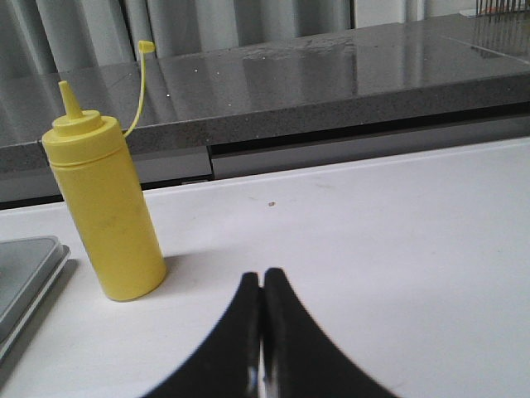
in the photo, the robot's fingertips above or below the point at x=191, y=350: above
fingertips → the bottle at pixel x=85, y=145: 247 millimetres
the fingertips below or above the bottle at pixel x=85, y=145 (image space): below
